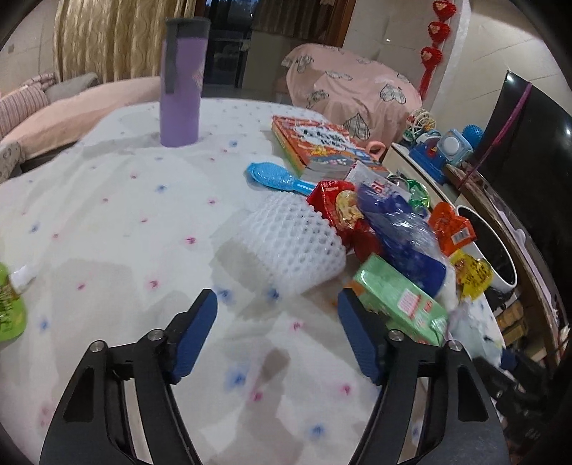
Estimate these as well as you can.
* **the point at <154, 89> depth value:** 112.4 cm
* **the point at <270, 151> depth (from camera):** 32.2 cm
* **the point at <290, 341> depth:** 14.3 cm
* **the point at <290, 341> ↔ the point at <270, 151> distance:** 27.1 cm
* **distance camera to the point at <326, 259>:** 15.0 cm
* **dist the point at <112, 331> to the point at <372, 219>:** 20.0 cm
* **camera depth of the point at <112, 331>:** 11.4 cm
